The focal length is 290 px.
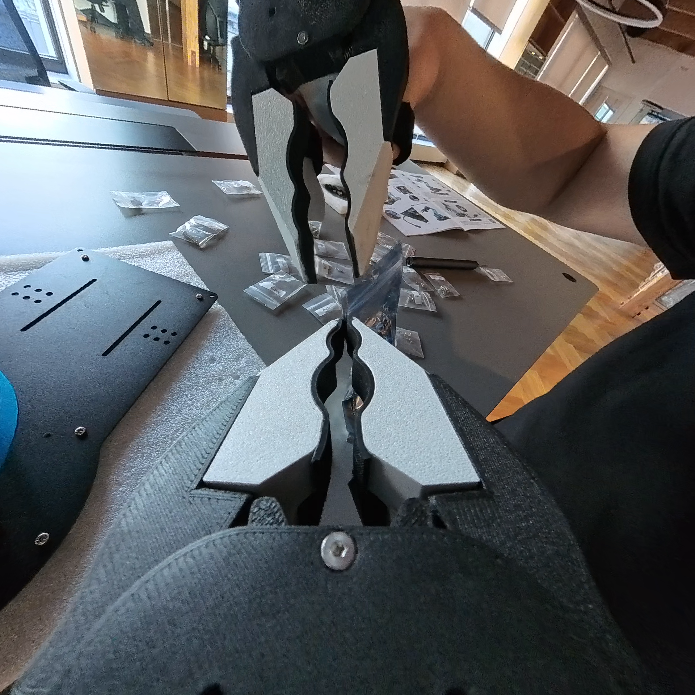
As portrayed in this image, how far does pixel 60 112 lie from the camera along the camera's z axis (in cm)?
43.3

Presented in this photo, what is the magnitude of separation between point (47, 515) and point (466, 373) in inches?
14.01

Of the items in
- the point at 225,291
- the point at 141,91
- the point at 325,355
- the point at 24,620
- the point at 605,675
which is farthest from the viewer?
the point at 141,91

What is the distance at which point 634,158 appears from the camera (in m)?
0.249

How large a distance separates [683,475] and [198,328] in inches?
13.04

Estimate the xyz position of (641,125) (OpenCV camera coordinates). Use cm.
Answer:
(25.9, -19.6, 25.7)

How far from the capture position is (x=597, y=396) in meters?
0.213

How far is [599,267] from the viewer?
472.5 centimetres

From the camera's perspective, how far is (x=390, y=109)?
13.7 centimetres

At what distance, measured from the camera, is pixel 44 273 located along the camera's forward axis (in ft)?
0.781

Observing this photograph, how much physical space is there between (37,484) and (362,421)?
19.1cm

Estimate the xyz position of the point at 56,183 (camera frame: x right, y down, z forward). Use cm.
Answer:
(-32.6, -18.3, 32.6)

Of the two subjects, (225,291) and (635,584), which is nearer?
(635,584)

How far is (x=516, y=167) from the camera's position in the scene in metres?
0.273

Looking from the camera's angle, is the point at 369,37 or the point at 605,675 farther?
the point at 369,37

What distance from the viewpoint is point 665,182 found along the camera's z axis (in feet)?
0.754

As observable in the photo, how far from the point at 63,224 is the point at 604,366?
50.4 centimetres
